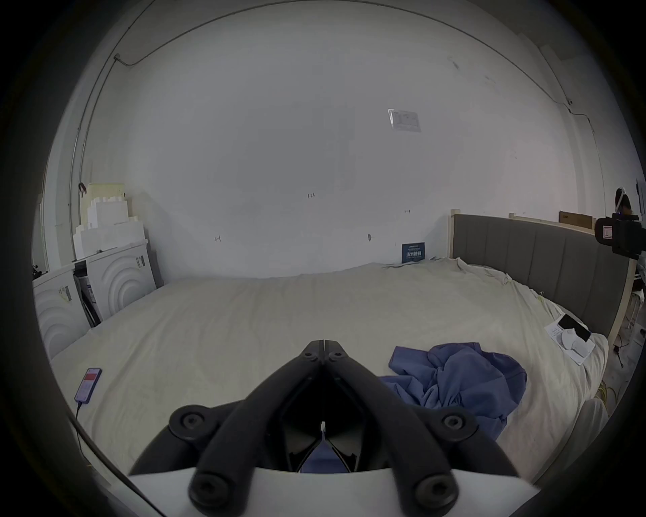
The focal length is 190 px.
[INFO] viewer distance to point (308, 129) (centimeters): 99.9
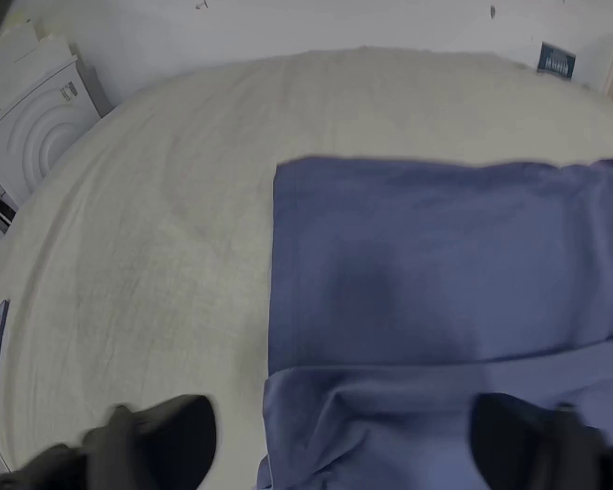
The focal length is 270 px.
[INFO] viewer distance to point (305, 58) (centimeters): 62.4
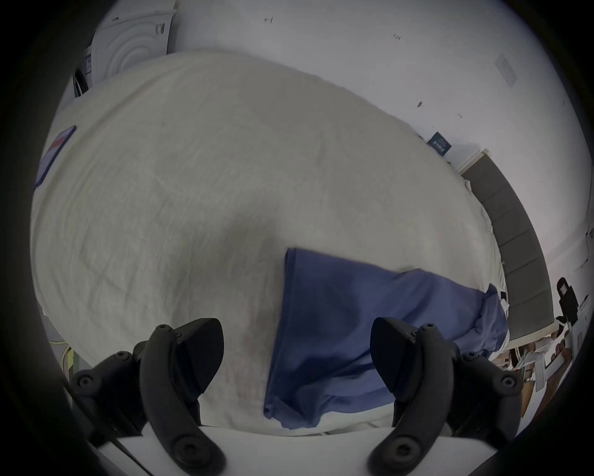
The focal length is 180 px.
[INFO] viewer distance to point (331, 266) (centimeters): 16.2
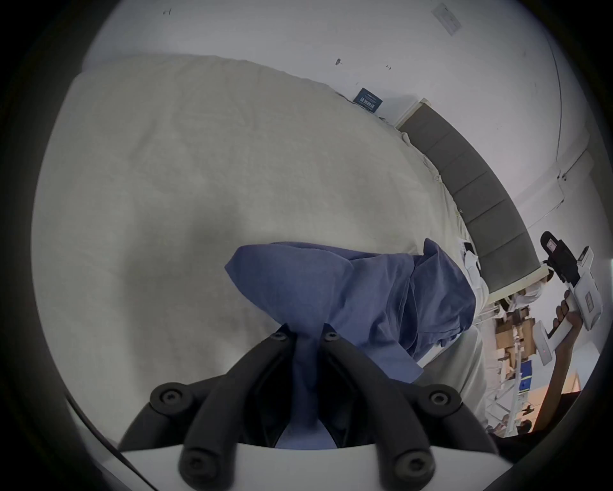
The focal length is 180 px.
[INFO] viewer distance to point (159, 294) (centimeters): 11.0
